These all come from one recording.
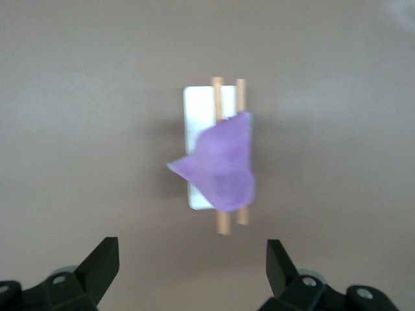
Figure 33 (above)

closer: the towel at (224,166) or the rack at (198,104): towel
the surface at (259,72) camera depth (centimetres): 49.6
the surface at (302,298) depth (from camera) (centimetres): 9.4
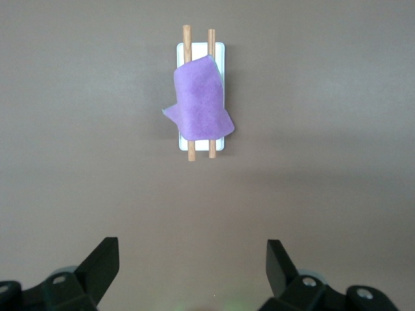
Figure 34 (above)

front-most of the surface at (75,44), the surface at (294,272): surface at (294,272)
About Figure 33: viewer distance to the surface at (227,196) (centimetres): 38.1
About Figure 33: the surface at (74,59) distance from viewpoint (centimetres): 43.3
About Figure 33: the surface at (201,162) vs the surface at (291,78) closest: surface at (201,162)
